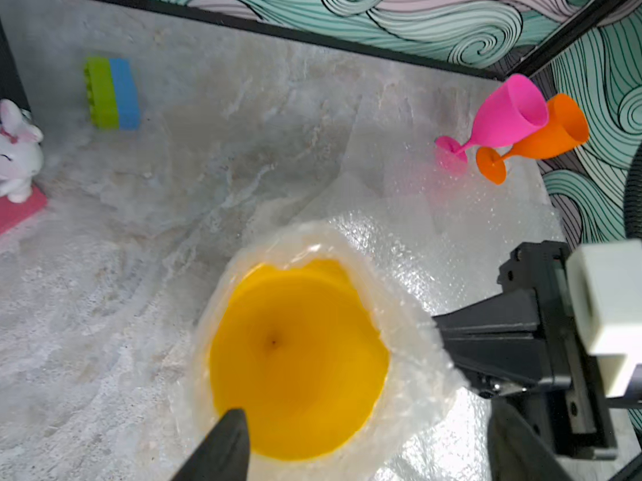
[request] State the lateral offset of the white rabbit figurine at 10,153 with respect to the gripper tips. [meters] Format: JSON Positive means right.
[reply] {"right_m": -0.279}
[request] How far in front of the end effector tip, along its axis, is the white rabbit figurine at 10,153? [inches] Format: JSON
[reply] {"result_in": 8.7}
